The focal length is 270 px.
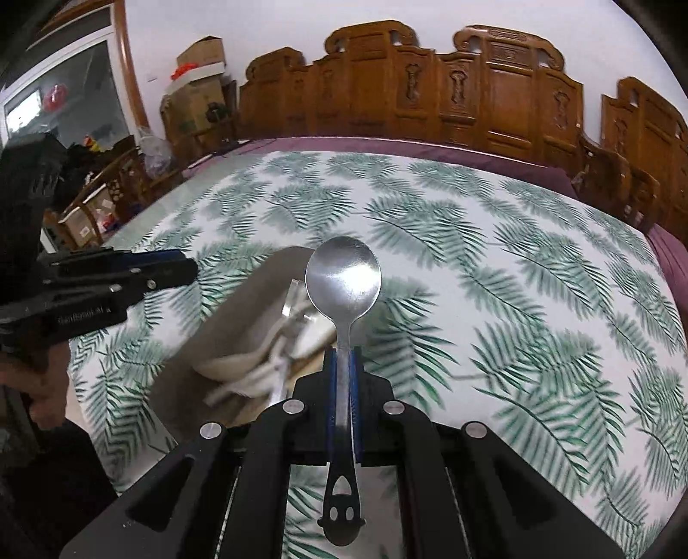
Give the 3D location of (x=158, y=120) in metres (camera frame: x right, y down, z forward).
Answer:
(-1.497, -1.376, 1.418)

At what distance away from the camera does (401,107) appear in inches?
40.58

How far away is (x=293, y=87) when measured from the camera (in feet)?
4.12

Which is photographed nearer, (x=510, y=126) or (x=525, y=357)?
(x=525, y=357)

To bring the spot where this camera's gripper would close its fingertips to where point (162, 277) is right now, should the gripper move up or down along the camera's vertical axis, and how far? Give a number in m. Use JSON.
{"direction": "up", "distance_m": 0.045}

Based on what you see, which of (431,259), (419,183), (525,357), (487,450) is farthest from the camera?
(419,183)

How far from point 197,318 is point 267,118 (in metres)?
1.71

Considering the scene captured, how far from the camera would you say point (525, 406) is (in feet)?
0.55

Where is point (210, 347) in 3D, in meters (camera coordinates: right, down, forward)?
(-0.123, 0.053, 0.222)

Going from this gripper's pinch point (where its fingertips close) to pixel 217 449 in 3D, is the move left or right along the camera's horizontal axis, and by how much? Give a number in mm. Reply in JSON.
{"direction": "left", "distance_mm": 36}

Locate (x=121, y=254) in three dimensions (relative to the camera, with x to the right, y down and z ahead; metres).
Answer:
(-0.166, -0.027, 0.145)

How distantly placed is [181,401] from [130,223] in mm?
747

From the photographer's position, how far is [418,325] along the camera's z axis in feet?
0.81

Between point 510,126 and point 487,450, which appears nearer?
point 487,450

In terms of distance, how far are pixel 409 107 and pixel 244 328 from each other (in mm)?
1250

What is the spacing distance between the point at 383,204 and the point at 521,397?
34.8cm

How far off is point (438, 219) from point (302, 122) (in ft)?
4.58

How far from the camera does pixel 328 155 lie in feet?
2.15

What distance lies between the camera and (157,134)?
4.858ft

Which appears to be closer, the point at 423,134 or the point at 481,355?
the point at 481,355

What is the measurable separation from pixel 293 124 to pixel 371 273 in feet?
5.37

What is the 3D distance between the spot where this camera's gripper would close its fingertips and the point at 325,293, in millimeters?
41

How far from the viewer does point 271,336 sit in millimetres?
241

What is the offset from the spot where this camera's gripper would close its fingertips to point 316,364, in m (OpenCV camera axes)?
(-0.024, 0.028, 0.095)

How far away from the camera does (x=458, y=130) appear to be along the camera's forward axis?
0.95 meters

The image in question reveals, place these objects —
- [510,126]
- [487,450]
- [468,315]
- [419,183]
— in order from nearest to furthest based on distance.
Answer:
[487,450] < [468,315] < [419,183] < [510,126]

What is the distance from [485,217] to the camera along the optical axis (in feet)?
1.19
